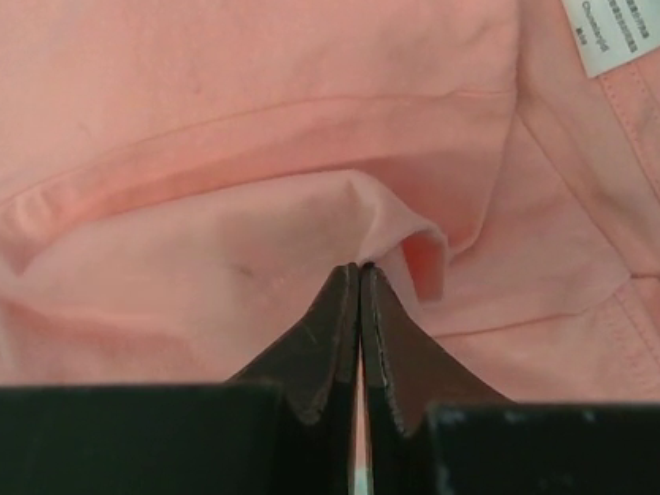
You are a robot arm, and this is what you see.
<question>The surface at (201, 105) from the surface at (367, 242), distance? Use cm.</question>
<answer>7.9 cm</answer>
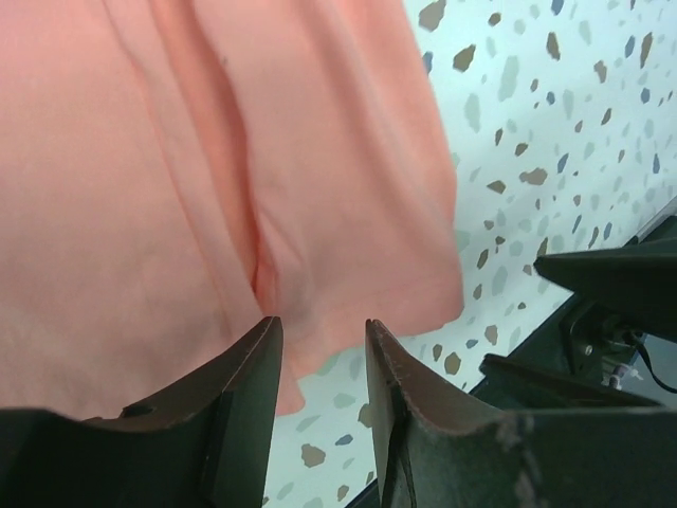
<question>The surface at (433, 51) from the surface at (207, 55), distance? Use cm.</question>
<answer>11.7 cm</answer>
